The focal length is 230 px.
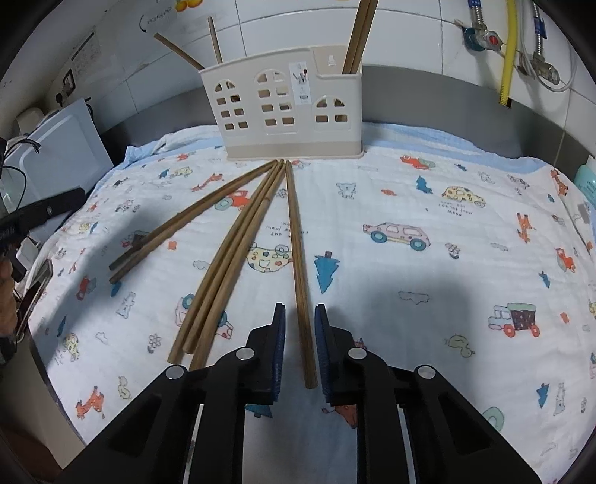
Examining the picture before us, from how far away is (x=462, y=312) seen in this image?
0.12 metres

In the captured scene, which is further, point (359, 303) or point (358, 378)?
point (359, 303)

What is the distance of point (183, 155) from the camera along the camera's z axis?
1.184 feet

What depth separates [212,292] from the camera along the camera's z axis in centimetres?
15.5

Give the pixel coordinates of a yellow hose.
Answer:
(509, 48)

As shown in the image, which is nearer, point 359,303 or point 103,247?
point 359,303

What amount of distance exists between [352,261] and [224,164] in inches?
9.34

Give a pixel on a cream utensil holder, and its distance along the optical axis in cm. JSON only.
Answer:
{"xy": [283, 108], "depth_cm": 22.5}

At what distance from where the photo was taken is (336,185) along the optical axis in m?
0.23

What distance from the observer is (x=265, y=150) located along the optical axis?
0.28 metres

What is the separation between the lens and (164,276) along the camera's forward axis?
0.586 feet

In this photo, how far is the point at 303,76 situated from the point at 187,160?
0.25m

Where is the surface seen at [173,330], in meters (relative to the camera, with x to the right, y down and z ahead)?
(-0.091, 0.057, 0.144)

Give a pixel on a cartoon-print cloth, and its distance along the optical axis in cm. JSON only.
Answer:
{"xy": [428, 231], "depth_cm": 17.0}

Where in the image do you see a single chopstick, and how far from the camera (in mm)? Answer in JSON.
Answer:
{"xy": [298, 261], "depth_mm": 164}

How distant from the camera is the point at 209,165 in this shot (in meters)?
0.31

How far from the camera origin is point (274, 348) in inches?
3.23

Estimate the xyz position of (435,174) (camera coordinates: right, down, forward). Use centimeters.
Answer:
(16.3, -9.3, 22.3)

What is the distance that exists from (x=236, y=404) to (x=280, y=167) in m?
0.25

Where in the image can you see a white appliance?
[56, 156]

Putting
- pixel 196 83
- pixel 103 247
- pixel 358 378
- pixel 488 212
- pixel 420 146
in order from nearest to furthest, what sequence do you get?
1. pixel 358 378
2. pixel 488 212
3. pixel 103 247
4. pixel 420 146
5. pixel 196 83

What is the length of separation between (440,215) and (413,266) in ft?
0.23
